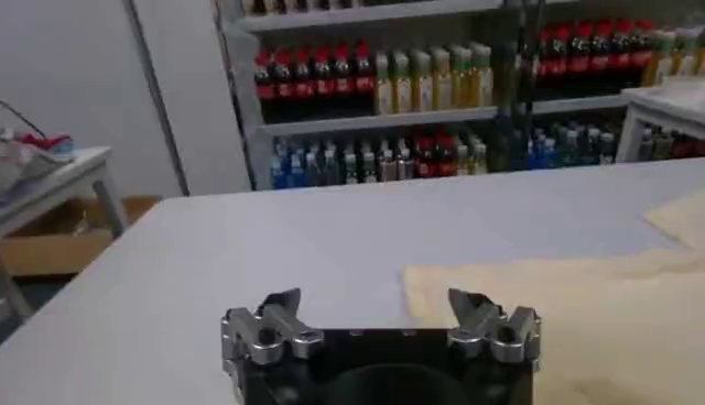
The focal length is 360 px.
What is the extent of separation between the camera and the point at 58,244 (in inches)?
70.18

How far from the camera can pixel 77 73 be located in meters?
1.84

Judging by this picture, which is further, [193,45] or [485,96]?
[193,45]

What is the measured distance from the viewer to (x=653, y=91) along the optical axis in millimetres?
1069

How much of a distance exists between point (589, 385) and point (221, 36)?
1238mm

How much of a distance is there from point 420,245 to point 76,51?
2154mm

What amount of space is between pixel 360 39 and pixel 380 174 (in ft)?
1.89

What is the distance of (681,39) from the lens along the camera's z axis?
124.2 centimetres

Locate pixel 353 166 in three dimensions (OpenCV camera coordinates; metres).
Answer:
(-0.003, -0.160, 1.428)

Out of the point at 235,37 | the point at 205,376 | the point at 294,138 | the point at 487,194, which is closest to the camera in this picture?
the point at 205,376

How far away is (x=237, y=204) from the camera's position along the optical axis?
611 mm

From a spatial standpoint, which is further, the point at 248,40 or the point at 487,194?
the point at 248,40

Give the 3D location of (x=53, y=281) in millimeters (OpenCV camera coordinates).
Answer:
(-1563, 383, 1875)

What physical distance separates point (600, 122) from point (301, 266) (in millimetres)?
1519

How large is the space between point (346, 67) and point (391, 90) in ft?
0.59

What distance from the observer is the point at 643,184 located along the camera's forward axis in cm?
56.0

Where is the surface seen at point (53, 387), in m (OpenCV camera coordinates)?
(-0.260, 0.156, 0.313)

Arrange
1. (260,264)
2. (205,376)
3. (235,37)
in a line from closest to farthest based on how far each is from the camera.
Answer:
(205,376) → (260,264) → (235,37)

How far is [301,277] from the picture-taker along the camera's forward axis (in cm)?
42.3

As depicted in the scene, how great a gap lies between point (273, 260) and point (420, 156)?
3.427ft

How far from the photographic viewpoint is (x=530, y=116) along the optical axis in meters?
1.26

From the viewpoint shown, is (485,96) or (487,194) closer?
(487,194)

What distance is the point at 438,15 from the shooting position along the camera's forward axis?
146.7 centimetres
